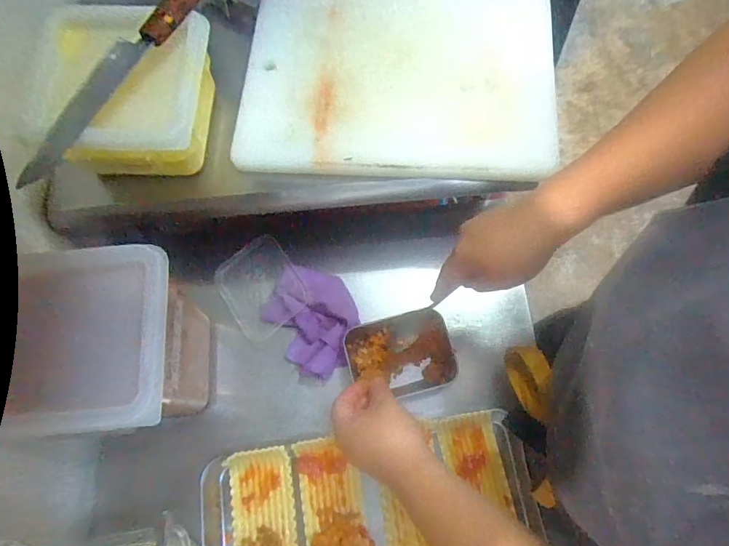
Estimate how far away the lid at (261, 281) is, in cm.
62.4
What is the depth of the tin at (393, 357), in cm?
59.6
